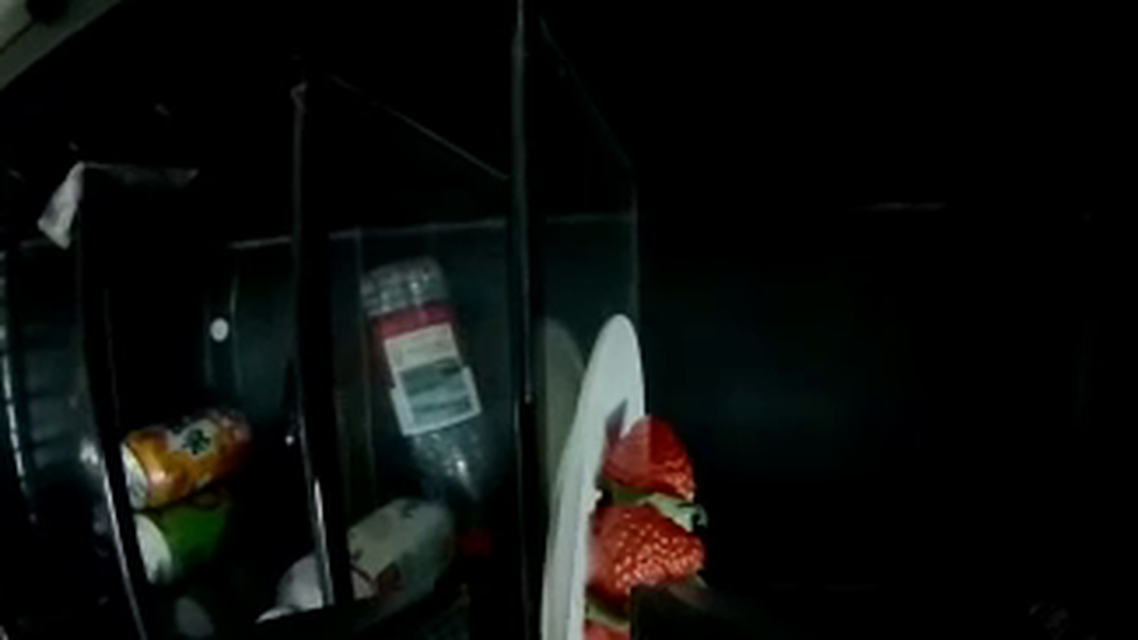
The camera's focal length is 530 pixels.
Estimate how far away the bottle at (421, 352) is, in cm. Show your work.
Actual span ≈ 18.7 cm
Edges: (397, 265), (465, 504)
Span in the image = √((465 − 397)² + (504 − 265)²) = 248 px
Distance from the camera = focal length × actual span ÷ span in the image = 530 × 18.7 ÷ 248 = 40.0 cm
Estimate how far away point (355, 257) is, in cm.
39.5
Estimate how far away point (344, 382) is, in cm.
39.1
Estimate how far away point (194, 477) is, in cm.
37.7
